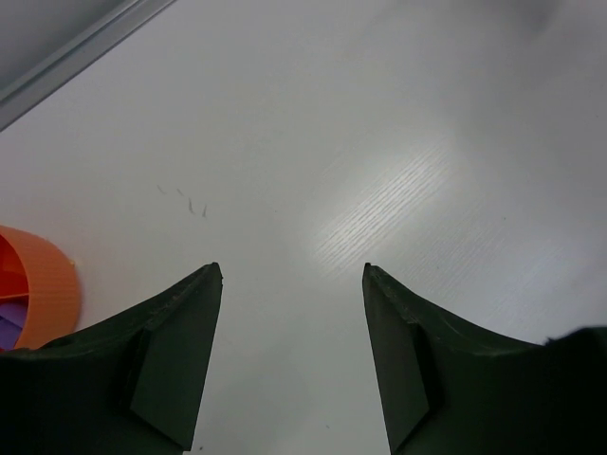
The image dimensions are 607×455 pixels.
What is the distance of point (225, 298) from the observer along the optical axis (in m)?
0.396

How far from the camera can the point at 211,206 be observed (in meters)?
0.414

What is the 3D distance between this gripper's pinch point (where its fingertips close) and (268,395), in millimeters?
279

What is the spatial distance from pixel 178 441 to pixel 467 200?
0.397m

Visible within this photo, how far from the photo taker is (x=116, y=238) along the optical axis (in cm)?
40.5

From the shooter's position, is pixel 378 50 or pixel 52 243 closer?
pixel 52 243

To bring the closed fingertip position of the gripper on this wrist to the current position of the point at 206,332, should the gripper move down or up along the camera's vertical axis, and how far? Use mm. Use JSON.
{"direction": "down", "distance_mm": 19}

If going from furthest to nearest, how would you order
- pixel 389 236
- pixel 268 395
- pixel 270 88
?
pixel 270 88 → pixel 389 236 → pixel 268 395

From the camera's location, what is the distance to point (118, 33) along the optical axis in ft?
1.485

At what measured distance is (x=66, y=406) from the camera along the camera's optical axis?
2.22 inches

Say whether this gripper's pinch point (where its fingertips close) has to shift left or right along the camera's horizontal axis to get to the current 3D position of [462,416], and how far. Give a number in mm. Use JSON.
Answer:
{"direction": "right", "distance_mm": 33}

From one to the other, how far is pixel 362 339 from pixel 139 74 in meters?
0.400

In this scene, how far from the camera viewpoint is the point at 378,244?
1.347ft

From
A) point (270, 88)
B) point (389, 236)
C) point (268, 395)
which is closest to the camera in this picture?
point (268, 395)

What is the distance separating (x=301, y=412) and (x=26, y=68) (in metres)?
0.512

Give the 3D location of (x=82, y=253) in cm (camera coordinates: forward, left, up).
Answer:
(40.1, 24.5, -2.8)

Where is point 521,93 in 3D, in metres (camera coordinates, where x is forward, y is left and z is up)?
(0.448, -0.260, 0.164)

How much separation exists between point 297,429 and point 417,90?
403mm

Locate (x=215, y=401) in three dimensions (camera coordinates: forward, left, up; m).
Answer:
(0.377, 0.093, -0.177)

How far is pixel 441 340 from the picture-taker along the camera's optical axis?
0.239 ft

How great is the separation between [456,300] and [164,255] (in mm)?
321

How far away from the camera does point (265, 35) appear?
45.4 centimetres

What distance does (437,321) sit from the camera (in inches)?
3.42

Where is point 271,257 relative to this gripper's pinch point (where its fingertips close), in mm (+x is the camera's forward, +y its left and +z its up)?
(256, 32, -14)

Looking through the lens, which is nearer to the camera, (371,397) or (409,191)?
(371,397)

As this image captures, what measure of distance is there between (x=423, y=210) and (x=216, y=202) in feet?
0.762

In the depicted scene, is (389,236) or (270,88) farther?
(270,88)
